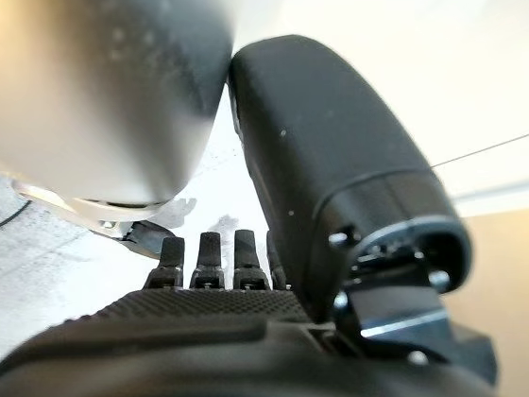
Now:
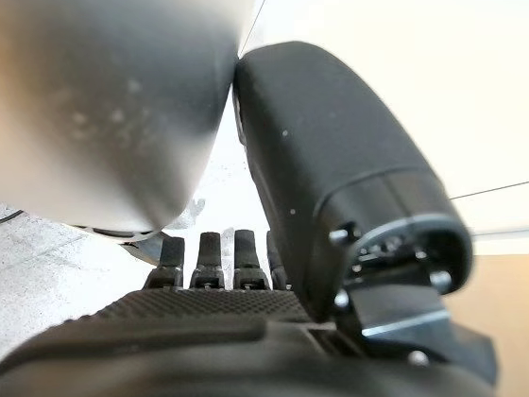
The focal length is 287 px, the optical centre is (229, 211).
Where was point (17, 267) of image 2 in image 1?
[15, 272]
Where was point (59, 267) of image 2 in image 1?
[57, 269]
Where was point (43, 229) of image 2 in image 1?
[38, 232]
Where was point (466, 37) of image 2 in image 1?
[440, 11]
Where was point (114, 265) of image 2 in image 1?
[113, 262]
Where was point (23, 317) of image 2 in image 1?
[25, 321]
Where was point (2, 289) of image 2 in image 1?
[1, 296]
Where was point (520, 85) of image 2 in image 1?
[493, 54]
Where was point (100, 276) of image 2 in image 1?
[100, 274]
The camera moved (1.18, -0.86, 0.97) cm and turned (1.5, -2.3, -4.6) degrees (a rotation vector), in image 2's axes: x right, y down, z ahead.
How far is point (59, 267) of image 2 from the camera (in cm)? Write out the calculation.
Same point in image 1: (57, 269)
Lens distortion: small
Corrected for the turn = (57, 269) rotated by (-1.5, 2.3, 4.6) degrees = (67, 262)
Disparity in x = 67 - 59 = 8 px, too small to triangulate
Depth by eye ~ 58.5 cm
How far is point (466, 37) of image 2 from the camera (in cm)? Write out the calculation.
Same point in image 1: (440, 11)
Lens distortion: small
Corrected for the turn = (440, 11) rotated by (-1.5, 2.3, 4.6) degrees = (470, 34)
Disparity in x = 470 - 466 = 4 px, too small to triangulate
Depth by eye ~ 27.3 cm
